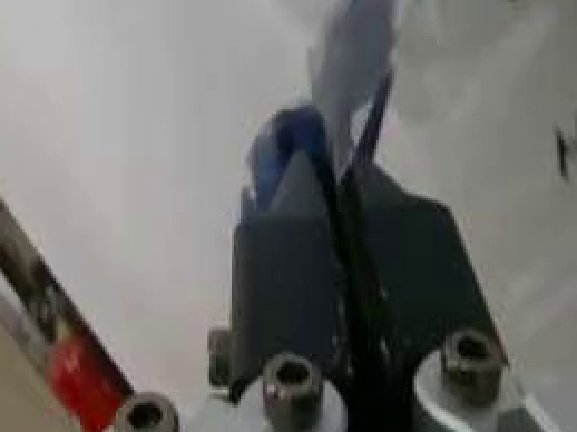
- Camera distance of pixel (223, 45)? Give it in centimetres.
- 53.4 cm from the camera.
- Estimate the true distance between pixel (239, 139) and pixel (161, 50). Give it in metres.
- Best guess: 0.084 m.
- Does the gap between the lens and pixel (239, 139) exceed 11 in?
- yes
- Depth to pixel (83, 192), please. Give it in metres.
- Somewhere near 0.757 m.
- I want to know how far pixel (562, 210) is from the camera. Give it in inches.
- 15.7 in from the camera.
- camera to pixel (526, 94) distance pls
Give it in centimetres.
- 38.3 cm.
